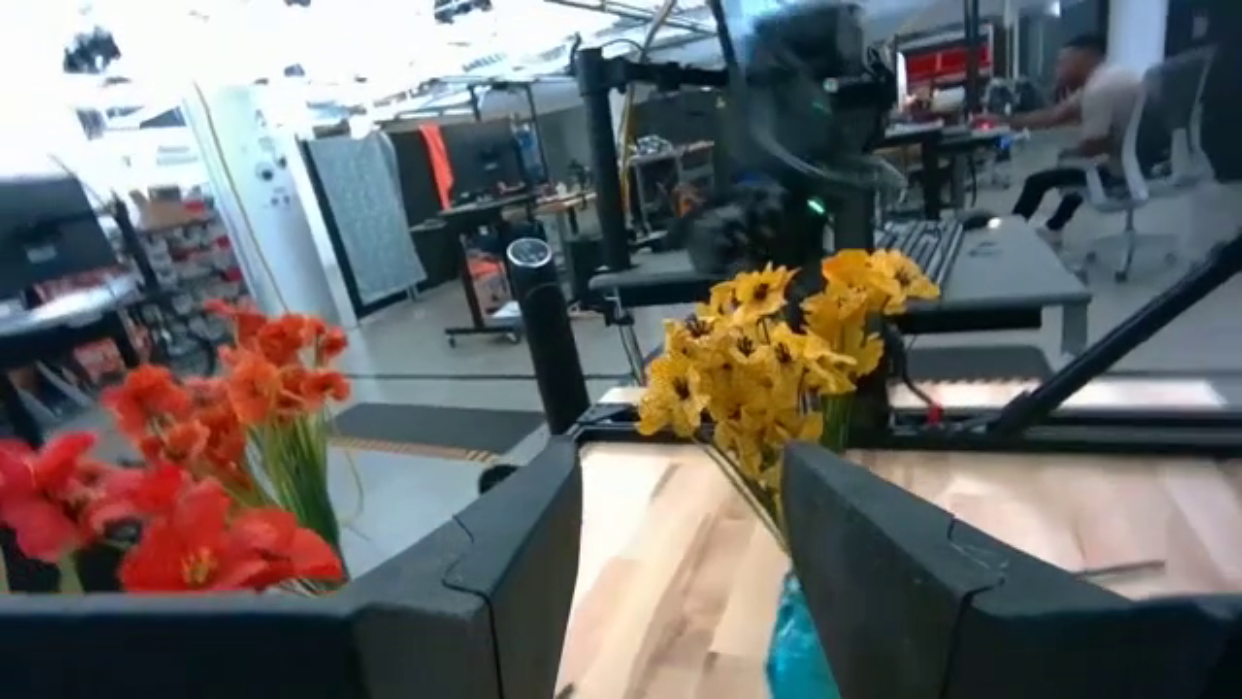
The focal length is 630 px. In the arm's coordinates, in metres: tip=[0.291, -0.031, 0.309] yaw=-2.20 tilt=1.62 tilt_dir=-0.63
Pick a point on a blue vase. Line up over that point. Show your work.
Blue vase: pixel (800, 643)
Where the gripper would land: below the image
Gap right in the image ≈ 0.059 m
Gap up in the image ≈ 0.190 m
Image right, in the arm's axes = (cos(yaw), sin(yaw)) = (cos(-2.20), sin(-2.20)) = (-0.589, -0.808)
Image up, in the arm's axes = (-sin(yaw), cos(yaw)) = (0.808, -0.589)
Move = gap right × image right + gap up × image up = 0.059 × (-0.589, -0.808) + 0.190 × (0.808, -0.589) = (0.119, -0.160) m
New position = tip + move = (0.291, -0.031) + (0.119, -0.160) = (0.410, -0.191) m
Length of the move = √(0.119² + (-0.160)²) = 0.199 m
Lined up before moving (within 0.02 m)? 0.199 ≥ 0.02, so no
